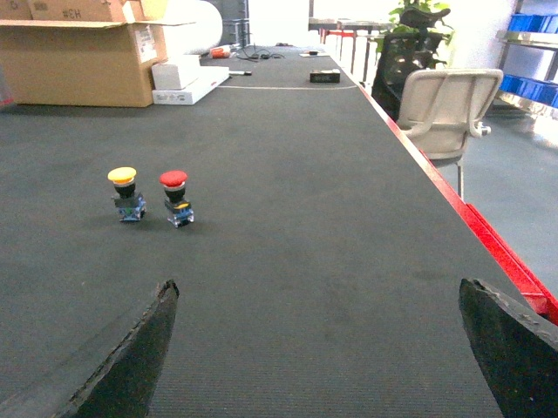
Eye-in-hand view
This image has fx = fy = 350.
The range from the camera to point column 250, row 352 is 34.3 centimetres.
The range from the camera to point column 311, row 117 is 106.8 centimetres.
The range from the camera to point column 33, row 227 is 53.1 centimetres.
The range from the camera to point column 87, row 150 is 82.5 centimetres.
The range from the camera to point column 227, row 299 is 40.4 centimetres.
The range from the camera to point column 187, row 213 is 52.9 centimetres.
